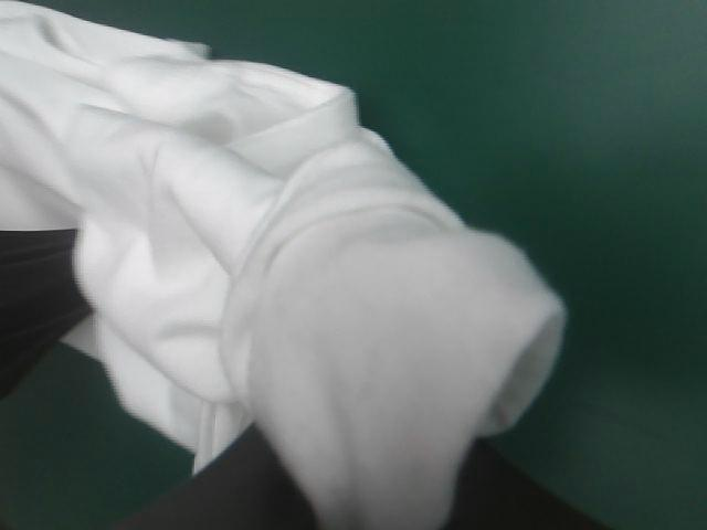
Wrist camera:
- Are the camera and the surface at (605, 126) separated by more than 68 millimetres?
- yes
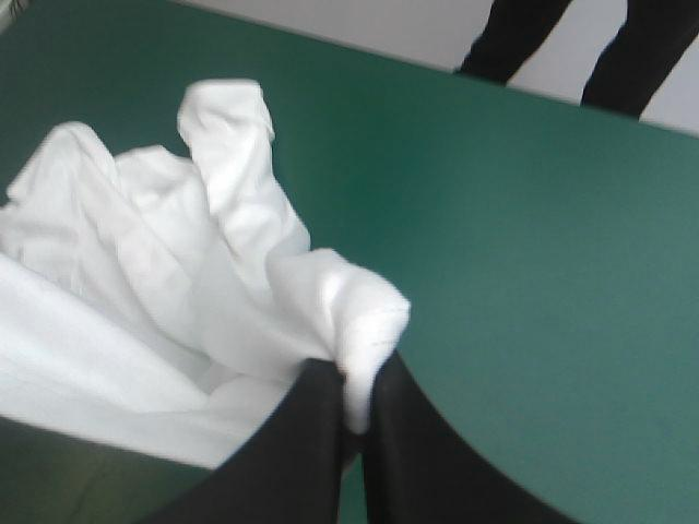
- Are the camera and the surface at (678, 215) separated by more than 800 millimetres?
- no
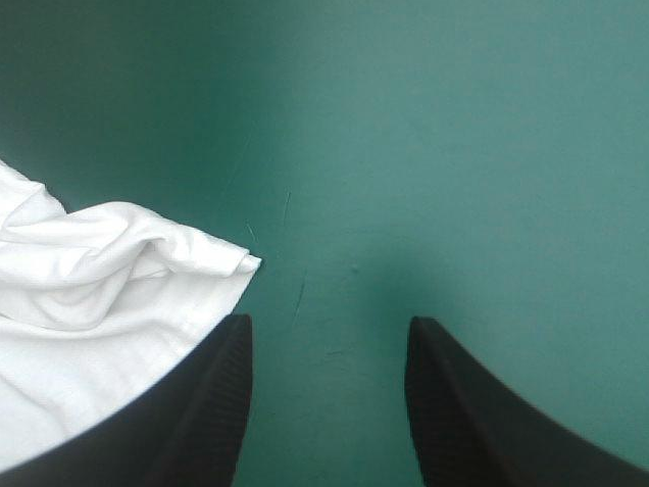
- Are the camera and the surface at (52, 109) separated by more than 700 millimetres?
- no
